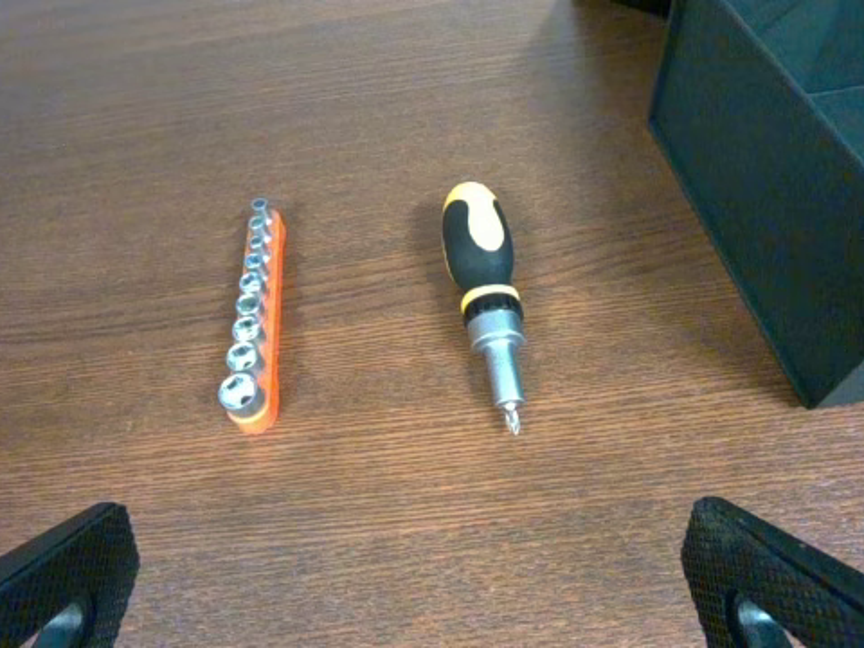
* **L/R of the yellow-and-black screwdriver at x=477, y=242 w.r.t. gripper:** right
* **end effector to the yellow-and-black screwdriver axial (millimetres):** 167
